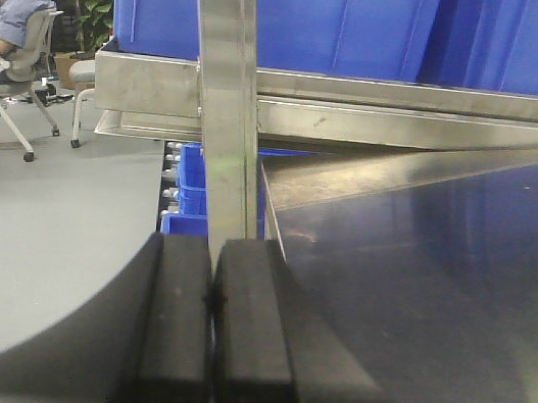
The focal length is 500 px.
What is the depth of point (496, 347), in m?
0.30
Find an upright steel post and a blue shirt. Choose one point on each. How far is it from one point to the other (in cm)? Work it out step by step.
Upright steel post: pixel (227, 82), depth ≈ 56.7 cm
Blue shirt: pixel (14, 18), depth ≈ 248.6 cm
Gap in the image plane ≈ 110.4 cm
Depth gap = 248.6 - 56.7 = 191.9 cm
Straight-line distance = √(gap in the image plane² + depth gap²) = √(110.4² + 191.9²) = 221.4 cm
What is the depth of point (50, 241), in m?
1.79
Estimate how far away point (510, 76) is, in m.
0.67
